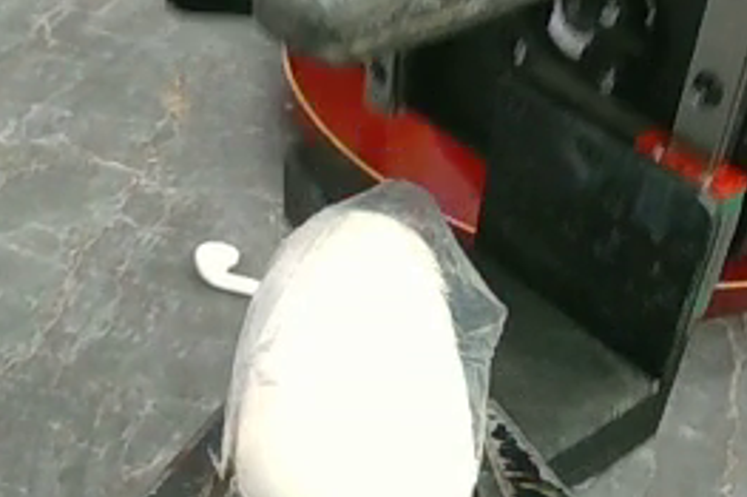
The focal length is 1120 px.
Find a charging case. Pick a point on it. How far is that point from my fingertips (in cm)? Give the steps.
Where the fingertips would meet: at (364, 427), depth ≈ 14.9 cm
Charging case: at (356, 384), depth ≈ 10.6 cm
Ahead = object depth - fingertip depth = 10.6 - 14.9 = -4.3 cm
Right of the fingertips ≈ 0.0 cm
Down from the fingertips ≈ -0.9 cm
Distance = √(ahead² + right² + down²) = √((-4.3)² + 0.0² + (-0.9)²) = 4.4 cm
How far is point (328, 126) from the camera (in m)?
0.52
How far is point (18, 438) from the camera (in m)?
0.36
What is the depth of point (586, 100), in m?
0.20
